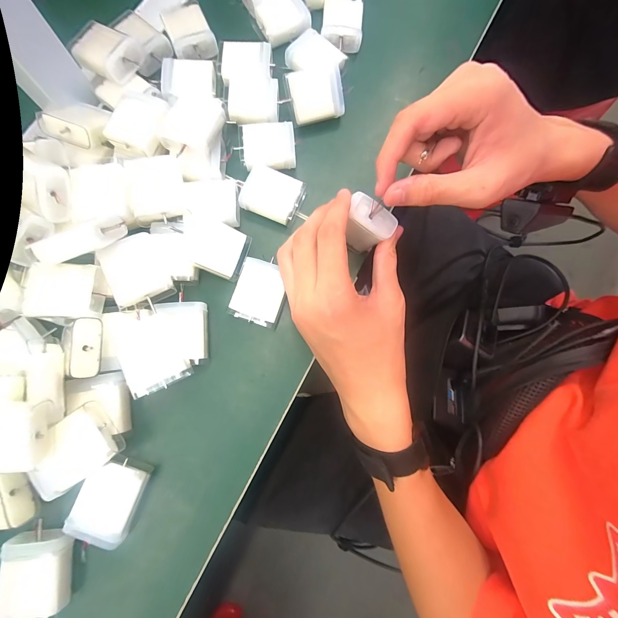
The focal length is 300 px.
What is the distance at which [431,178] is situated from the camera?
0.20 m

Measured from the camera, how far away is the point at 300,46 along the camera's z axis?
296 millimetres

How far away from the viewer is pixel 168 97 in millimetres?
279

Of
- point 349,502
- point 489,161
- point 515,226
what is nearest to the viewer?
point 489,161

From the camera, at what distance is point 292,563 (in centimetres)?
100.7

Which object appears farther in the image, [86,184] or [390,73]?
[390,73]

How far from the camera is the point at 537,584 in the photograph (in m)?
0.21

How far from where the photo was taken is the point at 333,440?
40.0 cm

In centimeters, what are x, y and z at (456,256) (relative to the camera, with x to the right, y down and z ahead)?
(21.9, -7.8, 44.3)

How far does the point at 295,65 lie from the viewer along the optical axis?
0.966ft

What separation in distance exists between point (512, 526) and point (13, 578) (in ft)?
1.19

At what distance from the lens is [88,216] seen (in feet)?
0.78

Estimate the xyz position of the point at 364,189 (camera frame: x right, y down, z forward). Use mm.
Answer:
(54, -116, 289)

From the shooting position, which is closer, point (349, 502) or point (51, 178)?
point (51, 178)

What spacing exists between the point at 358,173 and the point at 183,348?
226 millimetres

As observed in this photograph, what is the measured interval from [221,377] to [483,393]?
0.29 m

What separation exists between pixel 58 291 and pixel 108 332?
44 millimetres

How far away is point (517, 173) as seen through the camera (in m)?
0.20

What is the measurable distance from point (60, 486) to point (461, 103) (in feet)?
1.15

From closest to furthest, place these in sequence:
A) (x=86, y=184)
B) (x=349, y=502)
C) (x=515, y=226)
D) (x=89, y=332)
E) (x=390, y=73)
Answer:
(x=89, y=332) → (x=86, y=184) → (x=515, y=226) → (x=390, y=73) → (x=349, y=502)

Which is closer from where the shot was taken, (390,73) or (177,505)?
(177,505)

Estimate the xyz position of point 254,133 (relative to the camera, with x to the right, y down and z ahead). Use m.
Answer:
(-0.051, -0.163, 0.276)

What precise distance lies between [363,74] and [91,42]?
25.7 cm
